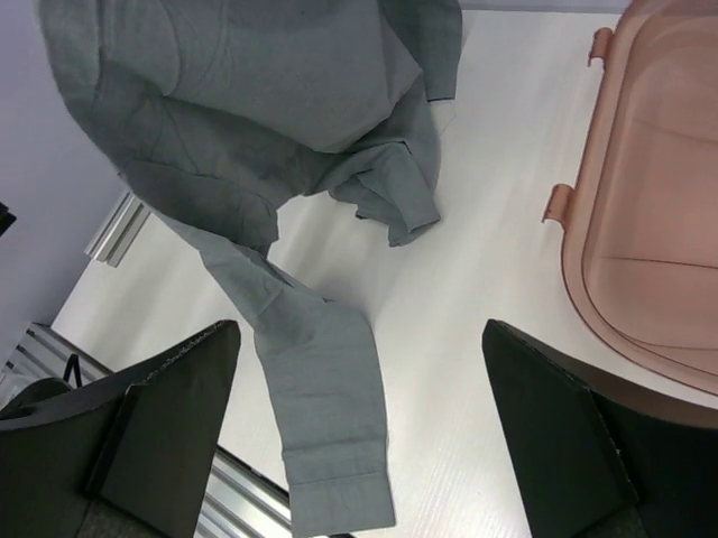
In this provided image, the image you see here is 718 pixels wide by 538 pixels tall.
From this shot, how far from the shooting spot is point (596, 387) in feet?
0.288

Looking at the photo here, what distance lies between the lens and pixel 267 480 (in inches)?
19.93

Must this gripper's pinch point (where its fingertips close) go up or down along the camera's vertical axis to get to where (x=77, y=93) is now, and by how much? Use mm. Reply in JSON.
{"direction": "up", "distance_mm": 121}

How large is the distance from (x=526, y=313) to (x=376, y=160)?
25.0 centimetres

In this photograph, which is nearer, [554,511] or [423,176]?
[554,511]

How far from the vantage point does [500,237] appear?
0.507 metres

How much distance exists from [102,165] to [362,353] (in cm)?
56.9

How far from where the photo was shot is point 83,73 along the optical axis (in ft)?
0.794

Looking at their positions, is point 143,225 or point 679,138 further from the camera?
point 143,225

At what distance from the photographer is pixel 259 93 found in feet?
1.120

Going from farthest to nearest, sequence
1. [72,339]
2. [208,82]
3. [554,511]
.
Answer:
[72,339], [208,82], [554,511]

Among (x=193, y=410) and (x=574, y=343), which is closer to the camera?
(x=193, y=410)

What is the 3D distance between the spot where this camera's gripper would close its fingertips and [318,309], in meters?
0.344

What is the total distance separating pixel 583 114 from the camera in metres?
0.523

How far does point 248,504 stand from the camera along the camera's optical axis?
501 millimetres

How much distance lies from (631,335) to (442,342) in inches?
7.23

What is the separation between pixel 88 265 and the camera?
741 mm

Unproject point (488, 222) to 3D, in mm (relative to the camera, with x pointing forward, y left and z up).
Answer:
(518, -147, 61)

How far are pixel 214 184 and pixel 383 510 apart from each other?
1.175ft

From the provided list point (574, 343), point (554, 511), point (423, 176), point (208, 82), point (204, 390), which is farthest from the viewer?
point (423, 176)

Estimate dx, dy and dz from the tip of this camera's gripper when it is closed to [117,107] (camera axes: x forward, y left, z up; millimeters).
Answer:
(121, 151, 123)

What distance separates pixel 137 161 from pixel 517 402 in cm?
29.7

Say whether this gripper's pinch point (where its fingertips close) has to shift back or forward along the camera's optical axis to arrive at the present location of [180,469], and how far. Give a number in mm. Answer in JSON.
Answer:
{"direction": "back", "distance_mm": 45}

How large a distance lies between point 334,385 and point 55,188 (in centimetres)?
55.8

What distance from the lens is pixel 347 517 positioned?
453 millimetres

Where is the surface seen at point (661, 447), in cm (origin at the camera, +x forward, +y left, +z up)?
(6.2, -4.3, -2.5)

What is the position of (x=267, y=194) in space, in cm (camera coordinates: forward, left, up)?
(42.9, 9.4, 7.7)
